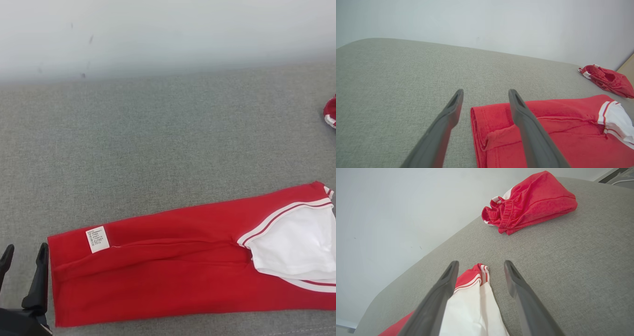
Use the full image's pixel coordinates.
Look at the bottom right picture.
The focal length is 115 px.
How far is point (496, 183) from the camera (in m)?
0.490
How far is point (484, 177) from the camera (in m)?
0.469
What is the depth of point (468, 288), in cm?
19.9
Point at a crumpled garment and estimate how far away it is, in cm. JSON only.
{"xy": [534, 203], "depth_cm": 20.3}
